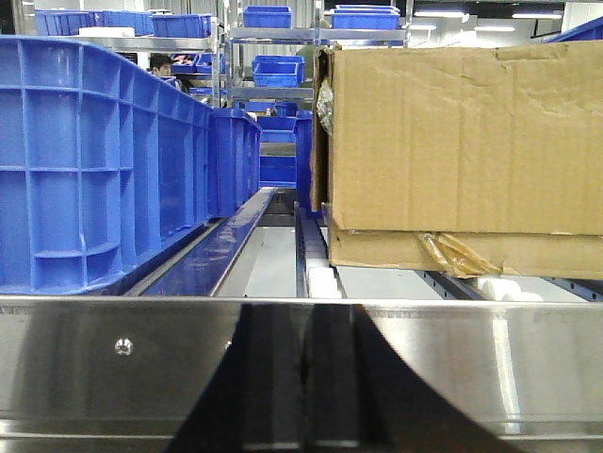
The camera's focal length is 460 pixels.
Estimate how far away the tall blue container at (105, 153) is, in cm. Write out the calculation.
True size ≈ 15.8 cm
Endpoints: (105, 49), (105, 286)
Apparent size = 286 - 49 = 237 px
Depth = focal length × true size / apparent size = 460 × 15.8 / 237 = 30.7 cm
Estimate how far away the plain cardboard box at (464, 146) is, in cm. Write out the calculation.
True size ≈ 18.8 cm
Endpoints: (464, 48), (464, 275)
Apparent size = 275 - 48 = 227 px
Depth = focal length × true size / apparent size = 460 × 18.8 / 227 = 38.1 cm
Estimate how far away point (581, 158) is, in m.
0.385
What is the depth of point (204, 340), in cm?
24.8
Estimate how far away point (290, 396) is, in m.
0.078
